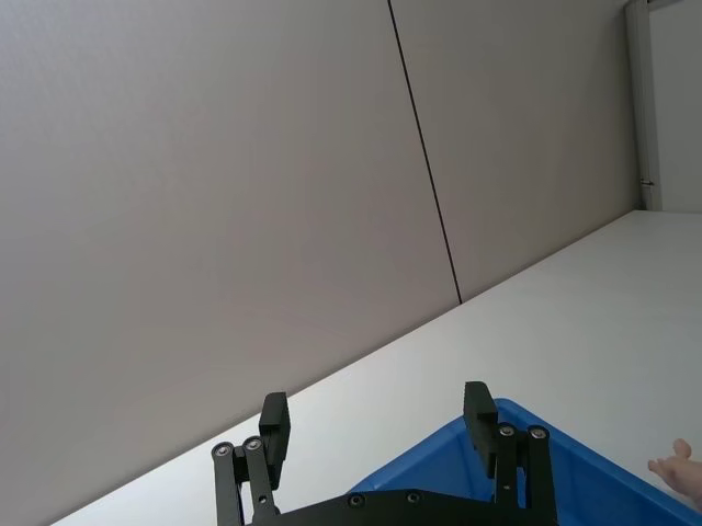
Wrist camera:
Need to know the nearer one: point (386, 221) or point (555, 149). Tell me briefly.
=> Looking at point (386, 221) and point (555, 149), what sits nearer the lens is point (386, 221).
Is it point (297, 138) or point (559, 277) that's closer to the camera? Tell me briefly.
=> Between point (297, 138) and point (559, 277), the one more in the foreground is point (297, 138).
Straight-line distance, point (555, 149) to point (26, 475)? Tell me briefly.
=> Taking depth into account, point (555, 149) and point (26, 475) are 79.9 centimetres apart.
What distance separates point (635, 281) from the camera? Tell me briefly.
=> The distance from the camera to point (635, 281) is 58.4 centimetres.
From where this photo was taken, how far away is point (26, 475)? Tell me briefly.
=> Point (26, 475) is at a depth of 42.4 centimetres.
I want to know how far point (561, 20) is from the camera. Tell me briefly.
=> In this image, the depth of point (561, 20) is roughly 64.8 centimetres.
